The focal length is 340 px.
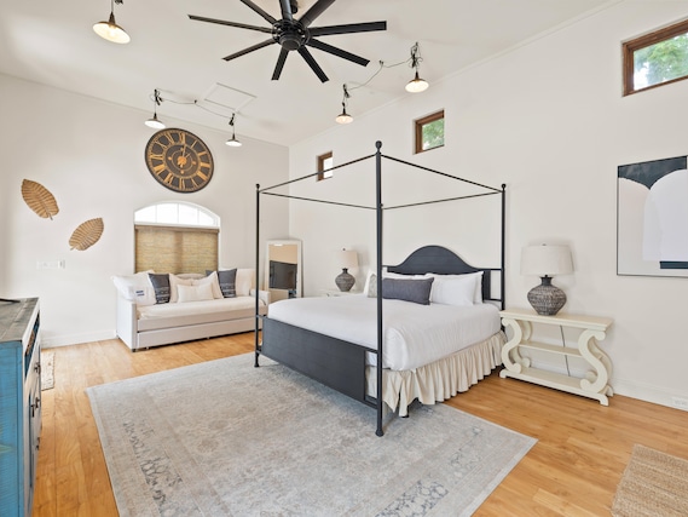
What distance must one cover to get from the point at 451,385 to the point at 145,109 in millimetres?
5554

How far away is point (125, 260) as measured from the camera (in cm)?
498

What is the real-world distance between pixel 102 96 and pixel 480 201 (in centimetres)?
520

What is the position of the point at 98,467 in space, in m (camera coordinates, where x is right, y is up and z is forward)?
(-1.42, -1.21, 1.96)

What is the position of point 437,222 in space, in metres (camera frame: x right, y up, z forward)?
(1.19, 0.46, 4.30)

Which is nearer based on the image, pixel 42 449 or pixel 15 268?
pixel 42 449

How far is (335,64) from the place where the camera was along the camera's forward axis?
3857 millimetres

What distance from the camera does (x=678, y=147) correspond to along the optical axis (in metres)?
2.64

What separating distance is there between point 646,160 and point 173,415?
4.30 metres

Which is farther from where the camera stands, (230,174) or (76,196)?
(230,174)

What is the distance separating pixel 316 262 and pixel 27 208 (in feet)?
13.3

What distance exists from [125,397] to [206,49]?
3.48 m

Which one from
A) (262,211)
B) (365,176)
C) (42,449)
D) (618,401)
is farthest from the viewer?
(262,211)

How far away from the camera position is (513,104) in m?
3.59

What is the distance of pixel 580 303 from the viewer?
3122 mm

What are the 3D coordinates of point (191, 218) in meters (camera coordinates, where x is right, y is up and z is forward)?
(-2.54, 0.67, 5.66)

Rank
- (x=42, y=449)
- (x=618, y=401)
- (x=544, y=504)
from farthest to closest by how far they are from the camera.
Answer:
(x=618, y=401) → (x=42, y=449) → (x=544, y=504)

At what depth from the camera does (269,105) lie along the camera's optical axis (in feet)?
16.3

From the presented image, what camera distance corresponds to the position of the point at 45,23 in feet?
10.5

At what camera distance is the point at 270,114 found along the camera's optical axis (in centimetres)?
528

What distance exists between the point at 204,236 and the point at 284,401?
12.5ft

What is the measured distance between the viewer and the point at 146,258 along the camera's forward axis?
5.19 m

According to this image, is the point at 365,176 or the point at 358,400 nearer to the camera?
the point at 358,400
